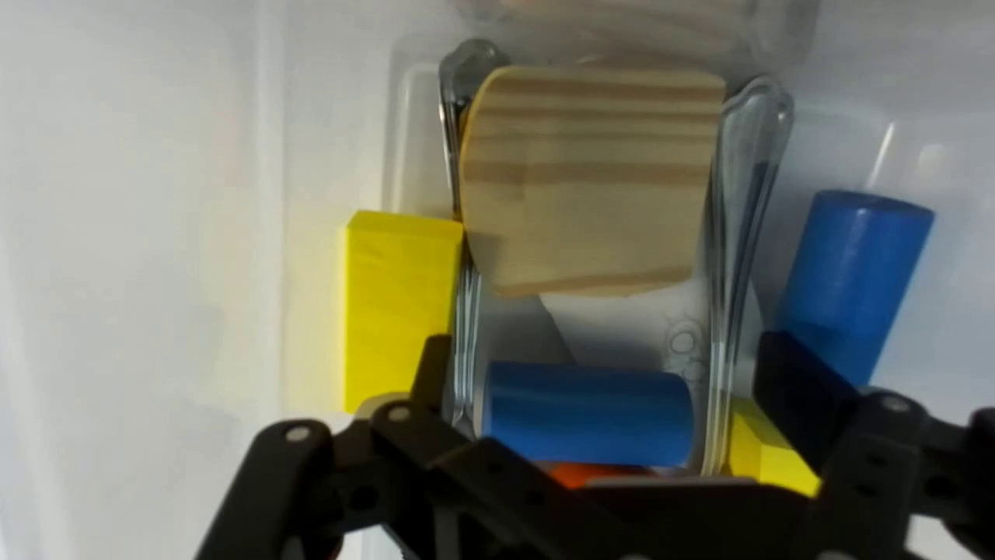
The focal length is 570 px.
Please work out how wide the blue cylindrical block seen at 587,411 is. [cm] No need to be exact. 3 cm
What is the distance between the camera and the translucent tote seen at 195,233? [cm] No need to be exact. 17 cm
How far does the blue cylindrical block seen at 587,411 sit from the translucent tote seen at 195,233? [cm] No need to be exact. 13 cm
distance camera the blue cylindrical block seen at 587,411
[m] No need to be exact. 0.17 m
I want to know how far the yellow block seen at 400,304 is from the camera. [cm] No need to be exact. 15 cm
